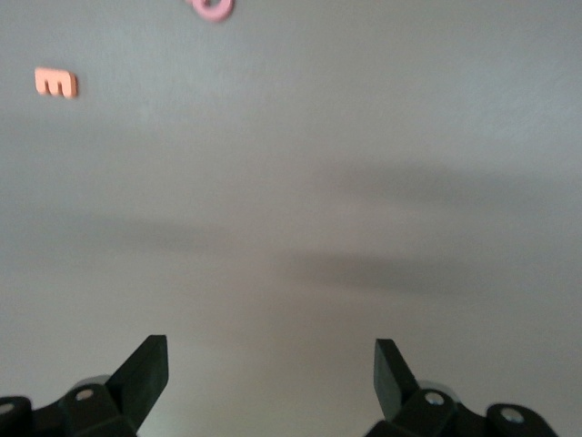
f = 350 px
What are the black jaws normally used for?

They are used for gripping and picking up objects.

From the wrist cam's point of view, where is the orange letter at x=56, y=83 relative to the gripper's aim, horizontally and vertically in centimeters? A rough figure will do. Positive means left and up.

+20, +17

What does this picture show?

Two black gripper fingers reach in from the bottom towards a plain, shiny grey surface with an orange letter and a partly visible pink piece near the top.

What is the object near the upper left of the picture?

An orange letter, shaped like an m or E

